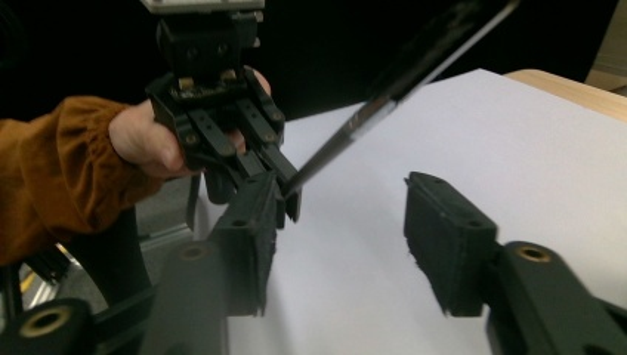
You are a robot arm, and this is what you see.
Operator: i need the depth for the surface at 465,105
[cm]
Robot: It's 46.5 centimeters away.
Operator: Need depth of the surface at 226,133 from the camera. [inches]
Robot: I'd say 9.1 inches.
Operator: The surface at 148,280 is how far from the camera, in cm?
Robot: Around 51.5 centimeters.
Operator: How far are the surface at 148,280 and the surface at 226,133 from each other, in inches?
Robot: Roughly 15.8 inches in a straight line.
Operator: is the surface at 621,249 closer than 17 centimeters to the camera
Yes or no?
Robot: no
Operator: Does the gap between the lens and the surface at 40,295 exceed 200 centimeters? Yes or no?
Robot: no
